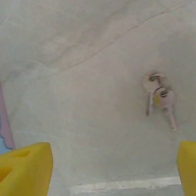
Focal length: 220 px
Robot, how far are your fingertips from the keys located at 160,99?
[A] 1.6 inches
[B] 2.5 inches
=> [B] 2.5 inches
